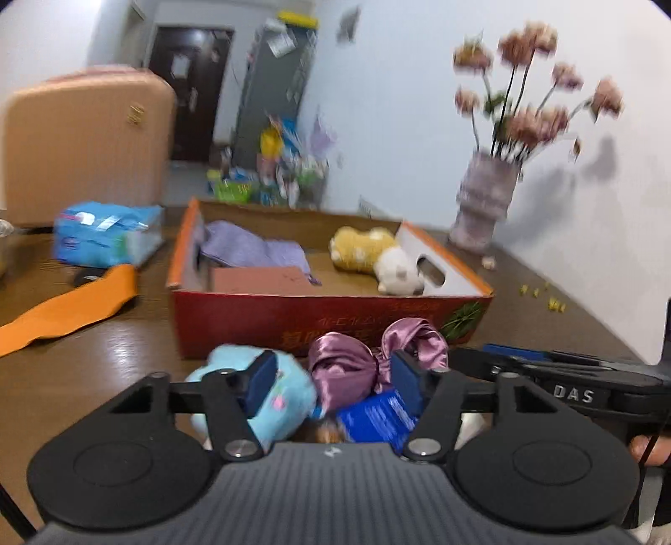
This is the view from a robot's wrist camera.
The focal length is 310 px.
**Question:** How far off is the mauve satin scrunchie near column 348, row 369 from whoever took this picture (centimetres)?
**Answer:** 22.8

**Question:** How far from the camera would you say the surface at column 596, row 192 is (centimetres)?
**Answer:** 54.1

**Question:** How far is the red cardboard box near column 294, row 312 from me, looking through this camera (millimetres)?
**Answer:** 240

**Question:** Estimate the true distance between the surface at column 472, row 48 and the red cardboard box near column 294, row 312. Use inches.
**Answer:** 19.0

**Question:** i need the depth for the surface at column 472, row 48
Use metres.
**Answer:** 0.362

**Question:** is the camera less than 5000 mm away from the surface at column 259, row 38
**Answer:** yes

